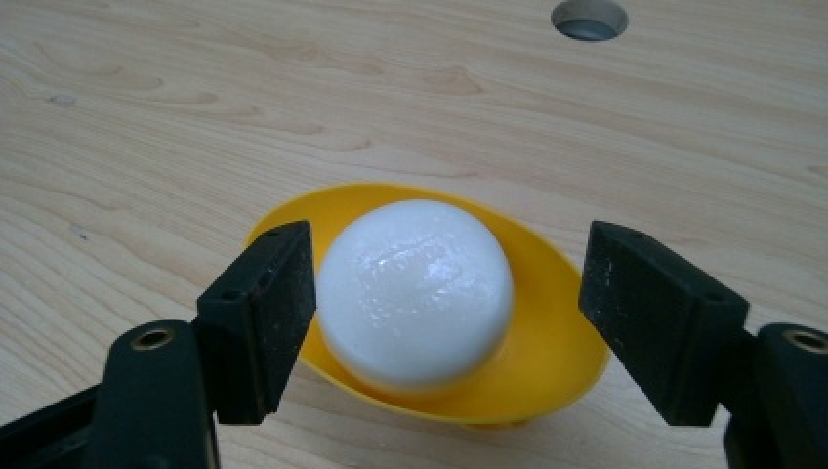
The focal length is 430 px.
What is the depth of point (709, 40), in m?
0.265
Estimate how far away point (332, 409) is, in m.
0.176
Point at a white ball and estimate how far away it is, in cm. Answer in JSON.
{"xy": [416, 294], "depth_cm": 13.2}
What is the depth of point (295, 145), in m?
0.254
